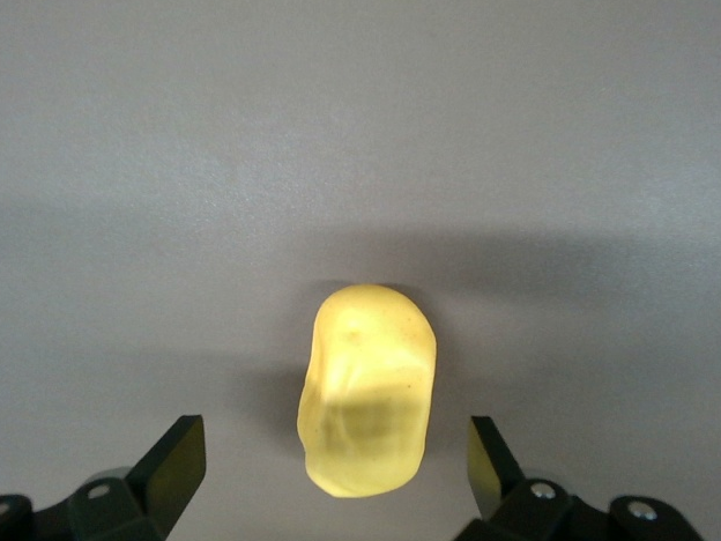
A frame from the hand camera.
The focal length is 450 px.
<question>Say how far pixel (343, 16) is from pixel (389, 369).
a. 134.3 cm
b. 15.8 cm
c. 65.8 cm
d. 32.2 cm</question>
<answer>b. 15.8 cm</answer>
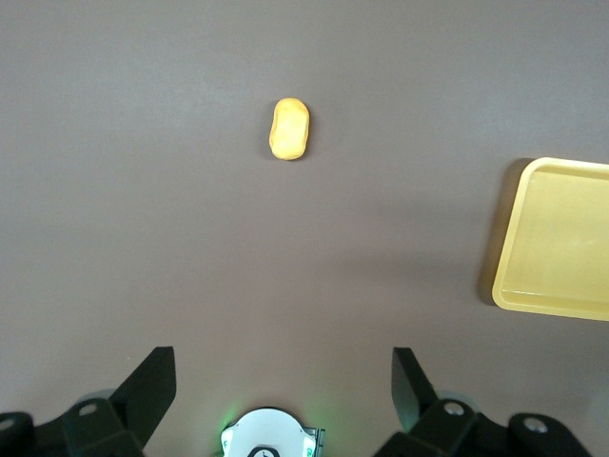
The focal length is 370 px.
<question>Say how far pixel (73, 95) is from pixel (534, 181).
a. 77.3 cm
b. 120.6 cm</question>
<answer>a. 77.3 cm</answer>
